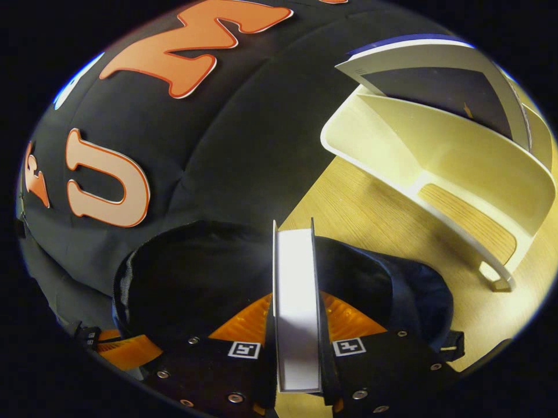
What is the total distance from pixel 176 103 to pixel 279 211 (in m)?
0.422

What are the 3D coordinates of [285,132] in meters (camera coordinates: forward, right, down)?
(0.390, 0.012, -0.196)

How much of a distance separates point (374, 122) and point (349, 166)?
24.2 centimetres

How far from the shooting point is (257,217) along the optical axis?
20.48 inches

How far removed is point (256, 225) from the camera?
53.0cm

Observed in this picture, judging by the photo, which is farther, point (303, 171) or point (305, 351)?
point (303, 171)

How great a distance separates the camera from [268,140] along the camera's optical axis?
394 millimetres

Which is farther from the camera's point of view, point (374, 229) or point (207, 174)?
point (207, 174)

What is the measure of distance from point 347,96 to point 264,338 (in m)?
0.510

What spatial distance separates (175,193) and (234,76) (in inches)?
12.48

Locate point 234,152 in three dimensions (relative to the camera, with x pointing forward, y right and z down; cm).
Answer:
(39.5, -10.0, -14.2)

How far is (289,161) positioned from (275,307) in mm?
400

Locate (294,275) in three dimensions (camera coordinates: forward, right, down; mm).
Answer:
(131, 12, 56)

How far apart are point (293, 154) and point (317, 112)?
0.130 metres

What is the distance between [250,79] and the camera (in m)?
0.285

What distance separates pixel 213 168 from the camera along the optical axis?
0.406 m

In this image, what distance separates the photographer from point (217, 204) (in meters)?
0.448

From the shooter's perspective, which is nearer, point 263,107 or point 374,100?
point 374,100

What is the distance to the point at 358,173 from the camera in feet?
1.290

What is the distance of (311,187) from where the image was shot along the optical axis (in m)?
0.526

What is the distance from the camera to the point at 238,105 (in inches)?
12.59

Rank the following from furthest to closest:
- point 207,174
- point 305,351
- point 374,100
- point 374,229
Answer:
1. point 207,174
2. point 374,229
3. point 374,100
4. point 305,351

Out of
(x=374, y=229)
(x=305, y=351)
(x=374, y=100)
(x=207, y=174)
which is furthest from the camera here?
(x=207, y=174)
